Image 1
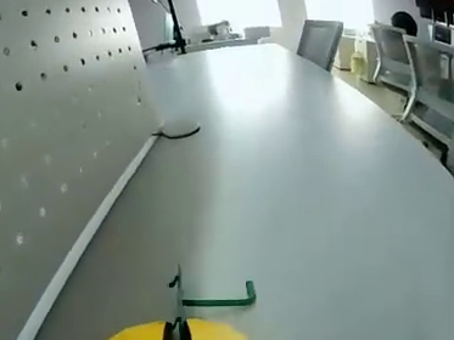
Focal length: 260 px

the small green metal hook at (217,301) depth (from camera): 13 centimeters.
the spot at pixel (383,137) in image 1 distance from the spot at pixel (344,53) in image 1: 565 centimeters.
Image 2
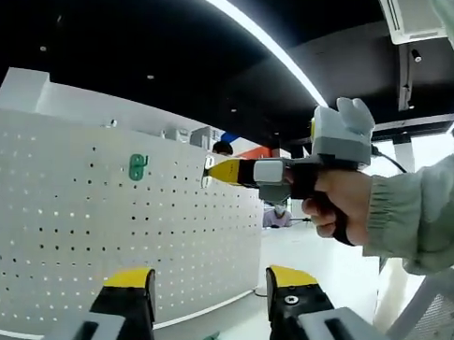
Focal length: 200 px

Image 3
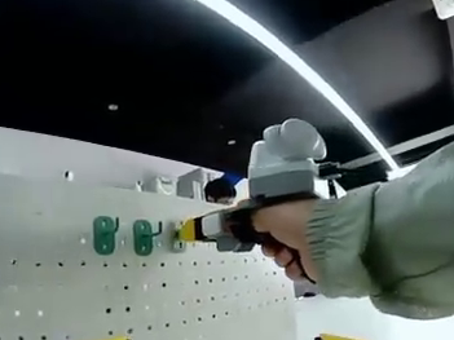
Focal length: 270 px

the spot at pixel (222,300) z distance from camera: 36 centimeters.
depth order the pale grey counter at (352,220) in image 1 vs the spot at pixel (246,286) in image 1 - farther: The pale grey counter at (352,220) in image 1.
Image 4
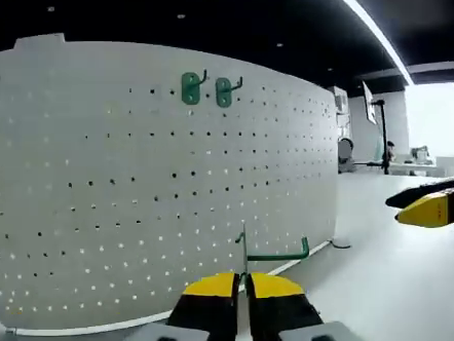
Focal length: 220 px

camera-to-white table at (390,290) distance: 24 centimeters.
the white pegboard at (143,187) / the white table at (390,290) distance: 41 centimeters.
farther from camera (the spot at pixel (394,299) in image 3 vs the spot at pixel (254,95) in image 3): The spot at pixel (254,95) in image 3.
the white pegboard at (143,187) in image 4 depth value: 24 centimeters.
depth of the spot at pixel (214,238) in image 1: 17 centimeters.
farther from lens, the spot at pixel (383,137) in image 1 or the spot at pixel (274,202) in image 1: The spot at pixel (383,137) in image 1.
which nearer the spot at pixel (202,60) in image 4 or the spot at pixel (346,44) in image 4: The spot at pixel (202,60) in image 4.
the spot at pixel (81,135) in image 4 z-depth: 20 centimeters.
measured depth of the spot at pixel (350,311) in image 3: 109 centimeters.
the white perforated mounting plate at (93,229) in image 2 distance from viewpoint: 24 centimeters.
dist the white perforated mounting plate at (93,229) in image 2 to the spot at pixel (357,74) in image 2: 364 centimeters.
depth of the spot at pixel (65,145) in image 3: 261 centimeters.
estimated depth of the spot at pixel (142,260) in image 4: 24 centimeters.
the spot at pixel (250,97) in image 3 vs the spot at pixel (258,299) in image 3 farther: The spot at pixel (250,97) in image 3.
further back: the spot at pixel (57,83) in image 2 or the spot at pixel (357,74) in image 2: The spot at pixel (357,74) in image 2.
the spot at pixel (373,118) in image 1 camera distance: 33 centimeters.
